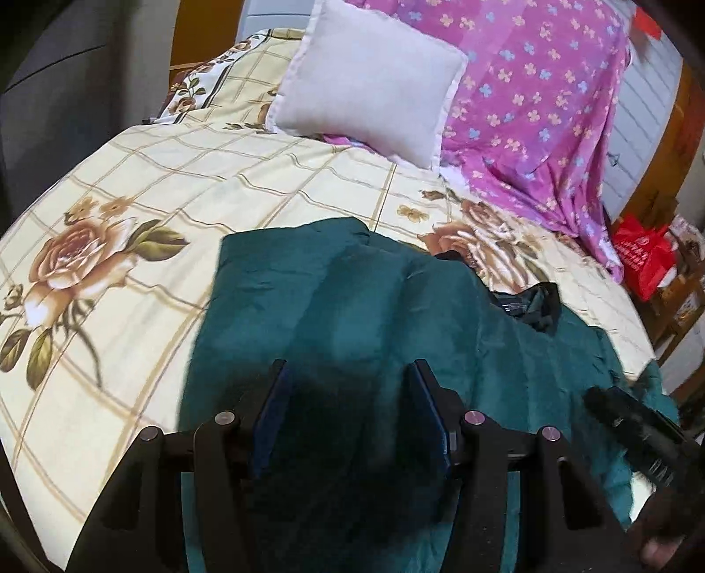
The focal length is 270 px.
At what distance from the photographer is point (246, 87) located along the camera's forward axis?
50.4 cm

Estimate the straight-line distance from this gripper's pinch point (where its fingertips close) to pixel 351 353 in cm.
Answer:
0.6

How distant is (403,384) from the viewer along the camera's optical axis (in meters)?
0.12

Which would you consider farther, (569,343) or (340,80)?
(340,80)

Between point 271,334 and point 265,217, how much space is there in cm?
17.8

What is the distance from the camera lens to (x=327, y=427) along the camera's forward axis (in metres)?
0.11

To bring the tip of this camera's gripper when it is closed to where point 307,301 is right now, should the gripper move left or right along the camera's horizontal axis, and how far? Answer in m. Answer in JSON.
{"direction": "left", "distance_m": 0.025}

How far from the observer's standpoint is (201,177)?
301 mm

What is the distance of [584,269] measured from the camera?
45.3cm

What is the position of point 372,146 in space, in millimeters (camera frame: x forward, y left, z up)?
(540, -45, 333)

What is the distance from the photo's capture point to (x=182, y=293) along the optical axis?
0.19 m

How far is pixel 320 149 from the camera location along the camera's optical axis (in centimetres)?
41.7

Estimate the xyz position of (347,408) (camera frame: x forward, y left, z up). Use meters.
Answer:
(0.114, 0.002, -0.050)

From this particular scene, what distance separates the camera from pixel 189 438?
0.07 metres

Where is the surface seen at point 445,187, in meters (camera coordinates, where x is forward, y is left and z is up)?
(0.456, -0.173, 0.202)

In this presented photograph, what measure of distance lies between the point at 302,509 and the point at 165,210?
315 millimetres

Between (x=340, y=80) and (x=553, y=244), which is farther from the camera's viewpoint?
(x=553, y=244)

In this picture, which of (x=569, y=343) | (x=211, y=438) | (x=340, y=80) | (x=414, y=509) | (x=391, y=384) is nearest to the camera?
(x=211, y=438)

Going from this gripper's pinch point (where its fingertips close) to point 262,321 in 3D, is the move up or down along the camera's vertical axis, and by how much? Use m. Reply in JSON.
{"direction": "up", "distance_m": 0.021}

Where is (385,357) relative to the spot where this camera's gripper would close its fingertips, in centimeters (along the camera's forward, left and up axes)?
(0.2, -1.6, 0.4)

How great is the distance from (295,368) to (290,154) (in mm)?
375

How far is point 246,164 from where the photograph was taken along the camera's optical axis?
33.9cm

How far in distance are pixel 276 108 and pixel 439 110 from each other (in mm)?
371

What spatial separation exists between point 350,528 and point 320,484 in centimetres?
2.3

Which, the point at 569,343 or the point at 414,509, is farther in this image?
the point at 569,343

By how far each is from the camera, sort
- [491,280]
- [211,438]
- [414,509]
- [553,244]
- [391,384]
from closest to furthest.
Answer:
1. [211,438]
2. [414,509]
3. [391,384]
4. [491,280]
5. [553,244]

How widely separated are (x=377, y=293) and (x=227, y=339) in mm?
89
